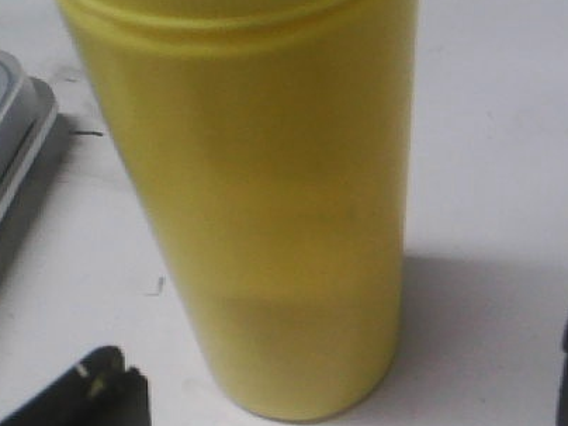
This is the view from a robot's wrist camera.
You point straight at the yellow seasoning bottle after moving 1.6 cm to the left and 6.1 cm up.
